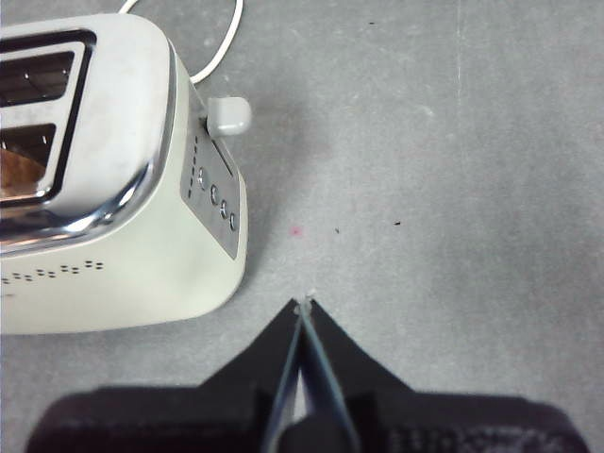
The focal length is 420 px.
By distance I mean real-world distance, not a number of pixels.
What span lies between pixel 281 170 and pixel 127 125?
0.20 meters

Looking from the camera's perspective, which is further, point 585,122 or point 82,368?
point 585,122

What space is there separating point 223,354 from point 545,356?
0.24 meters

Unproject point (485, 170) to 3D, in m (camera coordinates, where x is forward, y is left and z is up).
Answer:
(0.380, -0.157, 0.049)

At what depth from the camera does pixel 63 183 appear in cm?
20.8

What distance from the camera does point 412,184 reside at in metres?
0.38

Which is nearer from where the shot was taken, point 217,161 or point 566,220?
point 217,161

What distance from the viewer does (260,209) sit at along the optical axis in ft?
1.29

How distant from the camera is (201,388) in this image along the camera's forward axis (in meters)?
0.06

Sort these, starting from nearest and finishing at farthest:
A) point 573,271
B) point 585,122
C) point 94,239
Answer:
point 94,239 < point 573,271 < point 585,122

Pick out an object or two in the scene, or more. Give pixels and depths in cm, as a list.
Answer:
- lever knob [228, 115]: 27.6 cm

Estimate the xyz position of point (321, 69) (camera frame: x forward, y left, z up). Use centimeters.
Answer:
(45.6, -1.3, 16.7)

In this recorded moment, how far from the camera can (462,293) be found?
0.34 m

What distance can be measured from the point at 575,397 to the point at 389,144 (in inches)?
9.86

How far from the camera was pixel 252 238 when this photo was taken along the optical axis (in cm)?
38.4

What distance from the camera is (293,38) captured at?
48.1 centimetres

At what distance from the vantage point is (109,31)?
0.813 feet

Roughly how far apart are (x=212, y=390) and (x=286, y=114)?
15.85 inches
